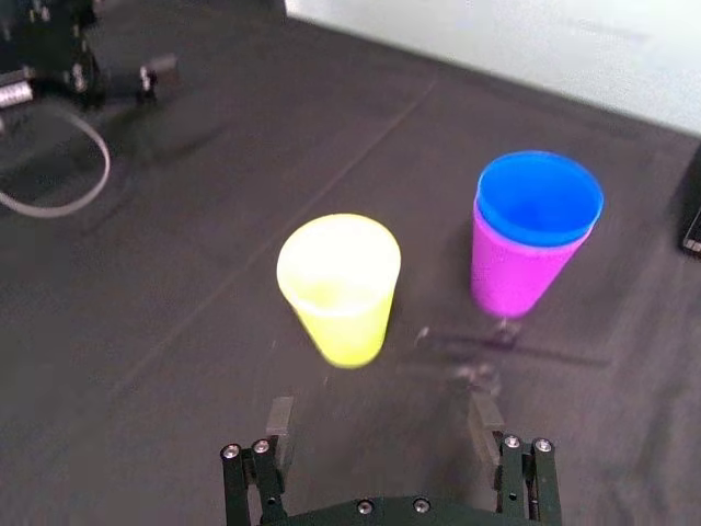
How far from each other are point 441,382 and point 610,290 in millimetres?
139

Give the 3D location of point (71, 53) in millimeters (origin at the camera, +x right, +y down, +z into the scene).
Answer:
(-203, -155, 306)

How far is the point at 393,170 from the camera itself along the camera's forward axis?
387 millimetres

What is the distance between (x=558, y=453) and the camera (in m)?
0.24

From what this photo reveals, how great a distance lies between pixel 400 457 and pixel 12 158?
0.48m

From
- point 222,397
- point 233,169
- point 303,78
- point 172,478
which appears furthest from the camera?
point 303,78

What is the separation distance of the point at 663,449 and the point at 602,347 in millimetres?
63

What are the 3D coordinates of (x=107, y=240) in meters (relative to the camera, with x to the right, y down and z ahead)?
(-0.208, -0.025, 0.360)

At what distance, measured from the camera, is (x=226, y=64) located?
0.52 m

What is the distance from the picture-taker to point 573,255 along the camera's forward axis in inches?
12.53

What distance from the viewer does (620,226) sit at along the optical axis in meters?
0.33

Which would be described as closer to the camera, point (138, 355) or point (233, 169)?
point (138, 355)

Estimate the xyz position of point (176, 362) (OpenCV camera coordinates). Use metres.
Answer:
(-0.119, 0.062, 0.288)

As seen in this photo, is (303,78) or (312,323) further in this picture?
(303,78)

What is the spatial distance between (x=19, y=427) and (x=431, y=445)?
25.5 centimetres

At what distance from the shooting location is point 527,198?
26.8 centimetres

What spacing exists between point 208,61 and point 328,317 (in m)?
0.46

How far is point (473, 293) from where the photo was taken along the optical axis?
296 millimetres

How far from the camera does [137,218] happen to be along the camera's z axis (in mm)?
373

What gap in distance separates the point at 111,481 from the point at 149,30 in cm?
59.4

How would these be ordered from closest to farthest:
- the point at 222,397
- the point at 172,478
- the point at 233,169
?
the point at 172,478
the point at 222,397
the point at 233,169

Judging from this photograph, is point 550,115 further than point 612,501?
Yes

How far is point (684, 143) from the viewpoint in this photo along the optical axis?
1.246 ft
